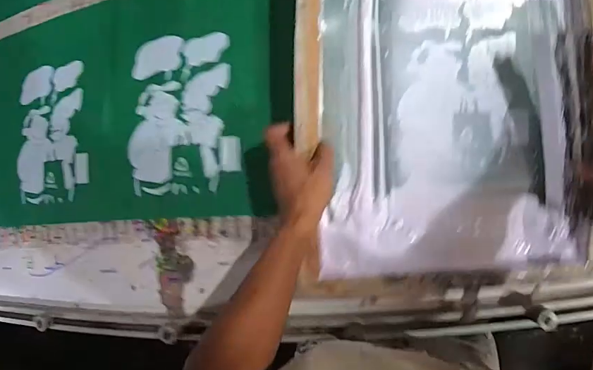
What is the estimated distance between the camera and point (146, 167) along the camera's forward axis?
684mm

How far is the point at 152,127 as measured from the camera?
2.230 feet

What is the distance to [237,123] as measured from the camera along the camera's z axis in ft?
2.18

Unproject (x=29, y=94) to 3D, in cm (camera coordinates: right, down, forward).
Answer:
(-54.0, -18.0, 72.7)

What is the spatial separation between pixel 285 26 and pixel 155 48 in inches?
8.59

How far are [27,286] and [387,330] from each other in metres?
0.70

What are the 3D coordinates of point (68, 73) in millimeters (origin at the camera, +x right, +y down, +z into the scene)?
(-435, -207, 712)

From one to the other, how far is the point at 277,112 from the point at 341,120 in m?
0.11

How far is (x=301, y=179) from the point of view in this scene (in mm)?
528

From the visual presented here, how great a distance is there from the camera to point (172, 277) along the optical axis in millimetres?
684

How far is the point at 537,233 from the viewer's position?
571 millimetres

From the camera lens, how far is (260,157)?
0.65m

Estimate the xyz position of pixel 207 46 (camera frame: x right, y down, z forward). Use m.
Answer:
(-0.152, -0.223, 0.672)

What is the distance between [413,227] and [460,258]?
84 mm

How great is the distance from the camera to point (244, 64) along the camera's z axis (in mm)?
658

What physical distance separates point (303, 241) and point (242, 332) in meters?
0.14

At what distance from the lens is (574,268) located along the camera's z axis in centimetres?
53.9
